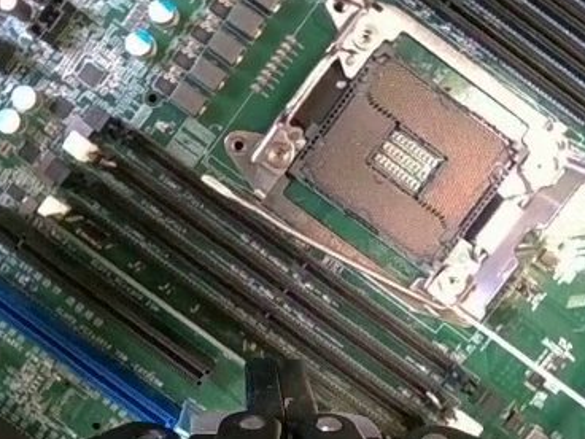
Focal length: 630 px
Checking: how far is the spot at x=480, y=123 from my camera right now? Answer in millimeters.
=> 209 millimeters
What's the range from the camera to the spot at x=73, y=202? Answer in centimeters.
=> 19.9 centimeters
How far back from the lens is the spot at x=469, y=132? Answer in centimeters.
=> 20.9 centimeters
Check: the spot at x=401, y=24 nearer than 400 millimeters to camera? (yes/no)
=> Yes
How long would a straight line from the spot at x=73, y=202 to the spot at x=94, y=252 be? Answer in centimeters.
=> 2.0 centimeters
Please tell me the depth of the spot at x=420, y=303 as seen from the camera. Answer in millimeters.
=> 213 millimeters
